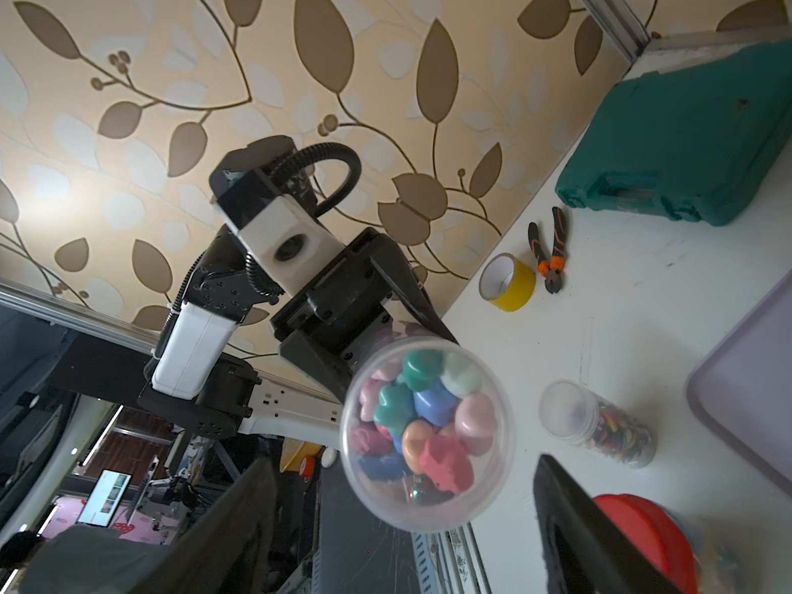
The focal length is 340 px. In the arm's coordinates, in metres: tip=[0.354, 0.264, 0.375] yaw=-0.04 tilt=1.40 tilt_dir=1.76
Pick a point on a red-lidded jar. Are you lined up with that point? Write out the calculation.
Red-lidded jar: at (676, 545)
Spot straight below the gripper: right of the image
Error right in the image ≈ -0.029 m
Error up in the image ≈ 0.022 m
Image right, in the arm's axes = (cos(yaw), sin(yaw)) = (cos(-0.04), sin(-0.04)) = (0.999, -0.040)
Image up, in the arm's axes = (-sin(yaw), cos(yaw)) = (0.040, 0.999)
Move = error right × image right + error up × image up = -0.029 × (0.999, -0.040) + 0.022 × (0.040, 0.999) = (-0.028, 0.023) m
Target = tip + move = (0.354, 0.264) + (-0.028, 0.023) = (0.326, 0.287) m
Length of the move = √((-0.028)² + 0.023²) = 0.036 m
Lined up (within 0.02 m)? 0.036 ≥ 0.02, so no
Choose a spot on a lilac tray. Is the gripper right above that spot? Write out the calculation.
Lilac tray: at (777, 391)
Spot straight below the gripper: right of the image
Error right in the image ≈ 0.065 m (as if seen from straight overhead; perspective puts the point's pixel left of the landing spot)
Error up in the image ≈ 0.125 m
Image right, in the arm's axes = (cos(yaw), sin(yaw)) = (cos(-0.04), sin(-0.04)) = (0.999, -0.040)
Image up, in the arm's axes = (-sin(yaw), cos(yaw)) = (0.040, 0.999)
Move = error right × image right + error up × image up = 0.065 × (0.999, -0.040) + 0.125 × (0.040, 0.999) = (0.070, 0.122) m
Target = tip + move = (0.354, 0.264) + (0.070, 0.122) = (0.424, 0.386) m
Length of the move = √(0.070² + 0.122²) = 0.141 m
Lined up (within 0.02 m)? 0.141 ≥ 0.02, so no
